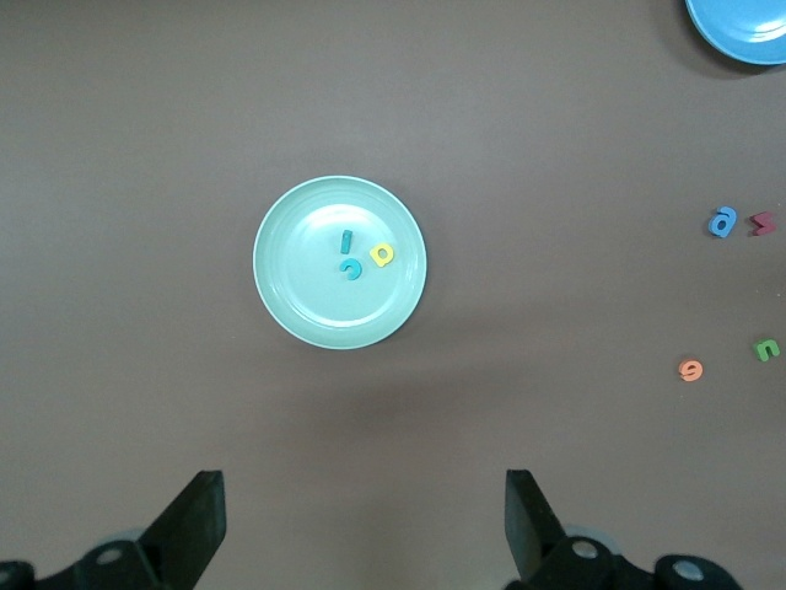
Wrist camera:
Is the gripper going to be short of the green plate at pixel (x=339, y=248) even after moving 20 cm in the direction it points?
Yes
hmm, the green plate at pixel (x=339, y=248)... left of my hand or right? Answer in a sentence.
For alignment with the green plate at pixel (x=339, y=248), the direction of travel is left.
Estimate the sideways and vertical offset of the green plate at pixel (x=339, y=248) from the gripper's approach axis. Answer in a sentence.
Aligning the claw with the green plate at pixel (x=339, y=248) in the gripper frame takes 5.7 cm left and 8.7 cm up.
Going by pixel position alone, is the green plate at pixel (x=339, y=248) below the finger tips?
No.
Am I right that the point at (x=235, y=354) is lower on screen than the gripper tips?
No.
